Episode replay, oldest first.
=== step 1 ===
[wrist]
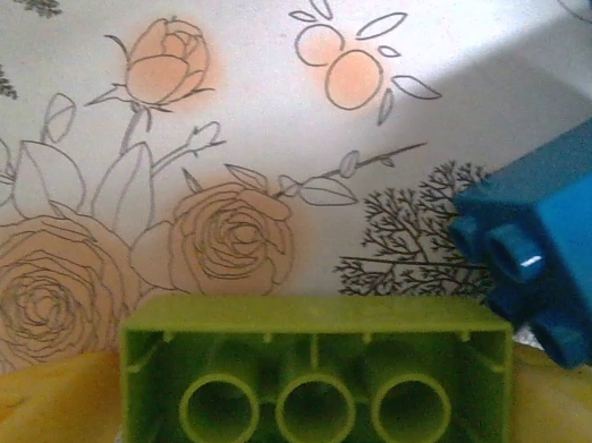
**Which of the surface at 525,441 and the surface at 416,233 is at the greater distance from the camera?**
surface at 416,233

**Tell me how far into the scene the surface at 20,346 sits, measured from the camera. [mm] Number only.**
94

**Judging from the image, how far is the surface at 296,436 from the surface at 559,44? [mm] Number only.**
93

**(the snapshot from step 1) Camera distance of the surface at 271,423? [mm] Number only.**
87

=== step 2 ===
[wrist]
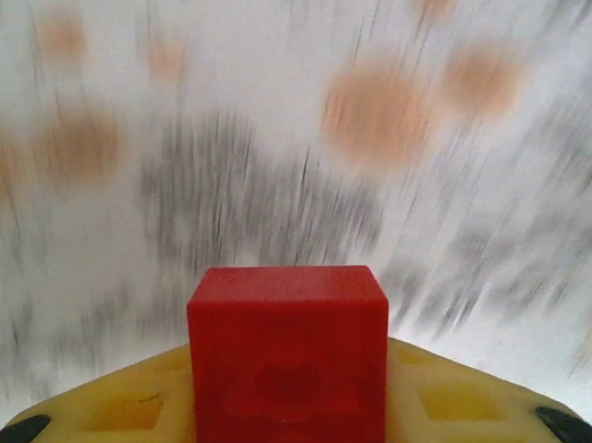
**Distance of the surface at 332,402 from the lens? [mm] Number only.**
72

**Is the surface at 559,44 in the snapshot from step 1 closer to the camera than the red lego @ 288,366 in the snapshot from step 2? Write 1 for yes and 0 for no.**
0

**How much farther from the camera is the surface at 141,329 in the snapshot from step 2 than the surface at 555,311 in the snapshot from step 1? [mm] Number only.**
77

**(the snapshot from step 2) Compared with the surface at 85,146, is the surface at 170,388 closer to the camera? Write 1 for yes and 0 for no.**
1

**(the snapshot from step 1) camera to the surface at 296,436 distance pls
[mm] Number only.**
75

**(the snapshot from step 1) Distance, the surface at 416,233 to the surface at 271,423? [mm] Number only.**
48

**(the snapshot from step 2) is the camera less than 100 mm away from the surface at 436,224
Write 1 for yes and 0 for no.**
0

